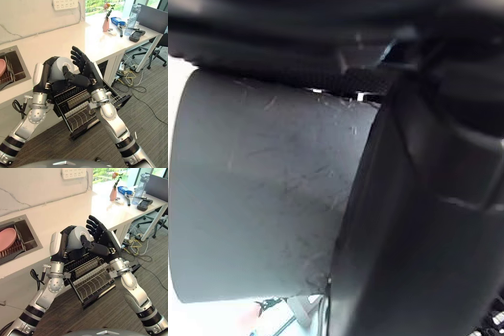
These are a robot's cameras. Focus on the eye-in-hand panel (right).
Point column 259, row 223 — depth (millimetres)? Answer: 76 mm
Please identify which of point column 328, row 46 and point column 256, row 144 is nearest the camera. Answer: point column 328, row 46
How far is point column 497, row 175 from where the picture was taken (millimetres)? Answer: 49 mm
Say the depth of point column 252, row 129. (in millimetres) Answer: 74 mm
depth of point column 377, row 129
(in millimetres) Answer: 61 mm
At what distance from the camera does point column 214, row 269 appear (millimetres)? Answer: 77 mm
